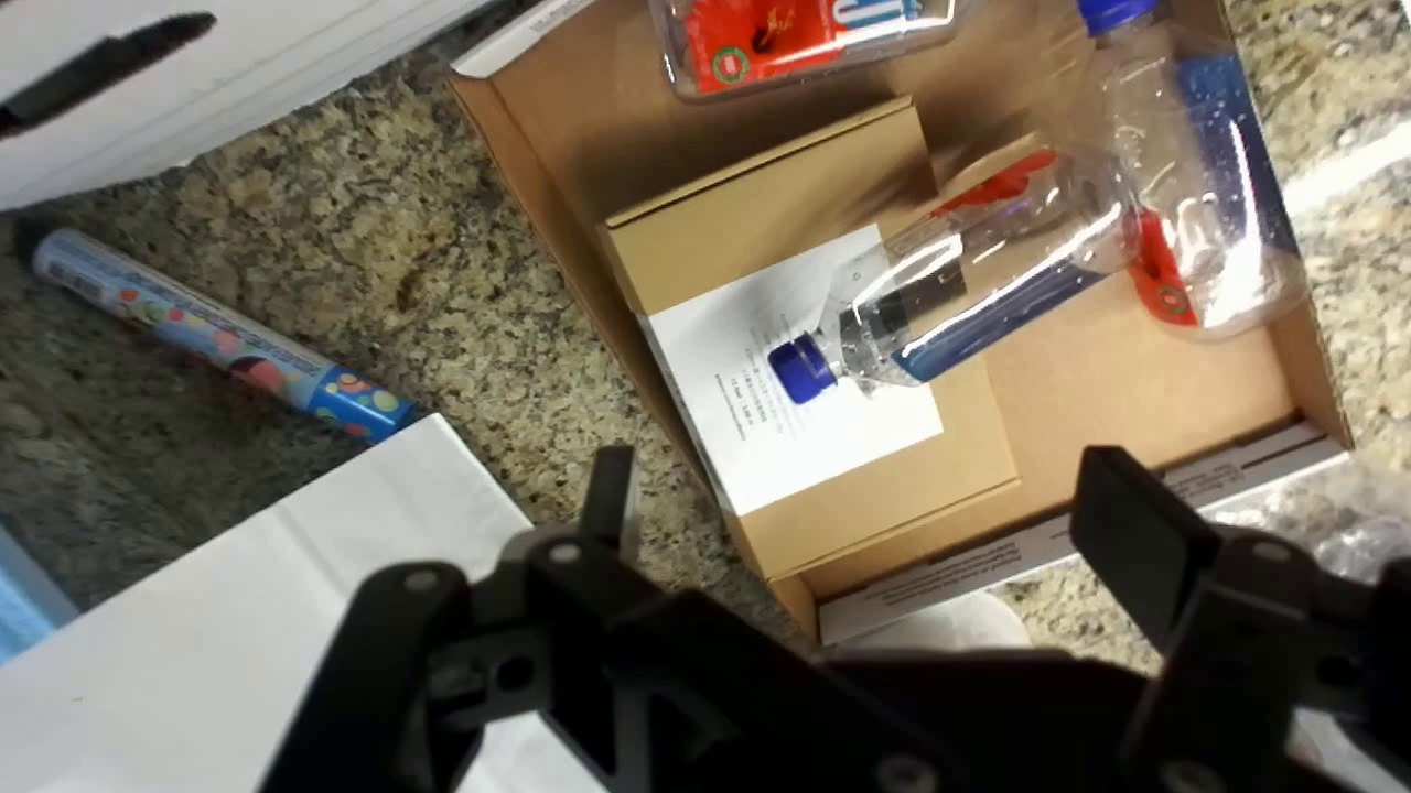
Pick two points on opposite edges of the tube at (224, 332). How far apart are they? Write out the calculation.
True size ~ 3.3 cm
Opposite edges: (210, 361), (235, 311)
Size in the image = sqrt((235 - 210)**2 + (361 - 311)**2) = 56 px
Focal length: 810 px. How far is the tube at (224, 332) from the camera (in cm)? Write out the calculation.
Depth = focal length * true size / size in the image = 810 * 3.3 / 56 = 47.7 cm
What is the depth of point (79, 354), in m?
0.476
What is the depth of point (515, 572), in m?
0.118
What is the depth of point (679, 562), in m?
0.561
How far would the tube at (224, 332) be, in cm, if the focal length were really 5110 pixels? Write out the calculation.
Depth = focal length * true size / size in the image = 5110 * 3.3 / 56 = 301.1 cm
